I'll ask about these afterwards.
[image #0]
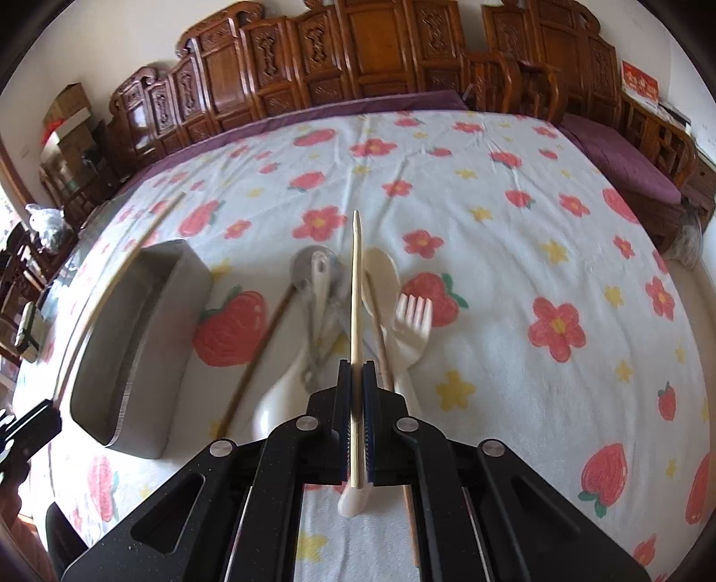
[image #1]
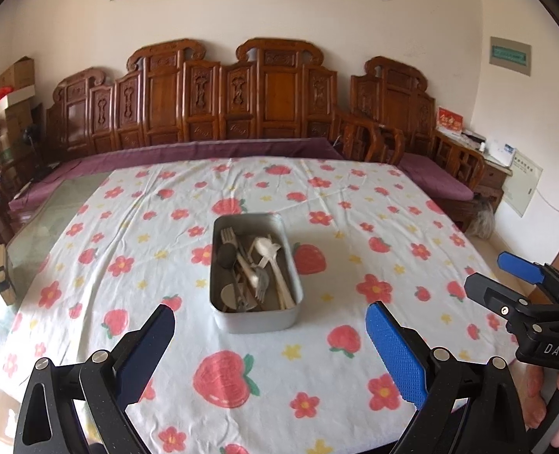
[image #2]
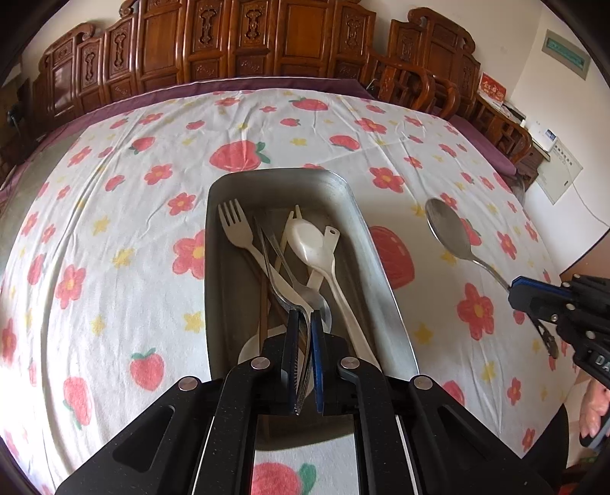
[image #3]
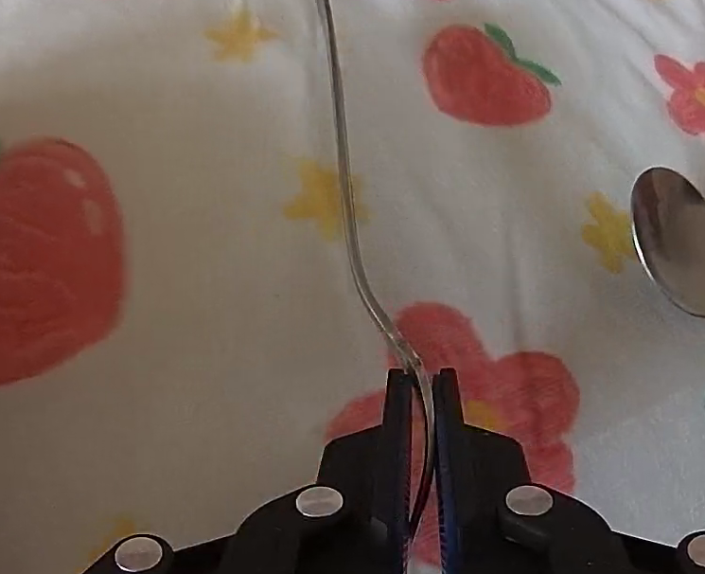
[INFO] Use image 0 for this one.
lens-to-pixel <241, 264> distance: 10 inches
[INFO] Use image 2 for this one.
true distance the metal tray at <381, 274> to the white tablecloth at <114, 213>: 12 inches
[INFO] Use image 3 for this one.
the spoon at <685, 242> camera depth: 7 inches
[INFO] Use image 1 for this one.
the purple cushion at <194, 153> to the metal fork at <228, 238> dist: 34 inches
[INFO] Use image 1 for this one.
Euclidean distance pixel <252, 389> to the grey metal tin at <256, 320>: 4 inches
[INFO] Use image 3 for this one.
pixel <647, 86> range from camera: 8 inches
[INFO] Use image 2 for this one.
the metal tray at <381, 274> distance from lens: 6 inches
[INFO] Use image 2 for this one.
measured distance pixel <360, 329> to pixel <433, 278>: 5 inches
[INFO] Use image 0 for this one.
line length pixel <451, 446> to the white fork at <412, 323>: 5 inches
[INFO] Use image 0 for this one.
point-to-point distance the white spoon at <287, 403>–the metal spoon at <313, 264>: 5 inches
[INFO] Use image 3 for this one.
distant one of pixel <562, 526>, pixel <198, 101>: Pixel <198, 101>
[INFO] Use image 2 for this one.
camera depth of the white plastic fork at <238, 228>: 8 inches
